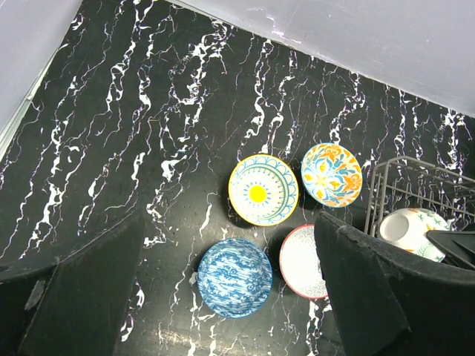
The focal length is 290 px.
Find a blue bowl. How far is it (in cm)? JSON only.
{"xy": [234, 270], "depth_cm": 49.2}
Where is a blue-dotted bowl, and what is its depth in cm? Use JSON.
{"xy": [263, 182], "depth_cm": 53.5}
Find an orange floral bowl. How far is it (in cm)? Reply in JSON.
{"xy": [332, 177], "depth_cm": 57.1}
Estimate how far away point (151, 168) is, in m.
0.512
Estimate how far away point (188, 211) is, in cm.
50.8
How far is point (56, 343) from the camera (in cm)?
7.7
